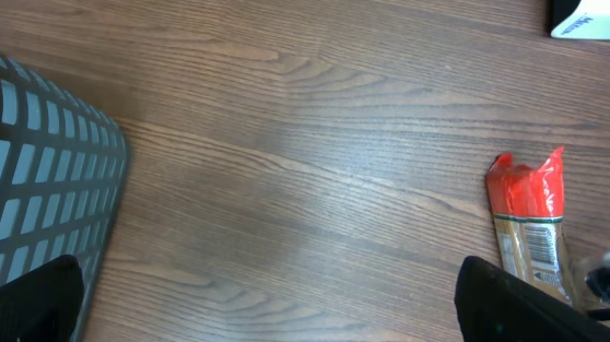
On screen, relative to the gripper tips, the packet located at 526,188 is higher.
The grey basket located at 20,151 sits 0.20 m from the gripper's fingertips.
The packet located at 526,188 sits 0.38 m from the gripper's fingertips.
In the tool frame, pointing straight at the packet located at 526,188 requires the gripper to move down.
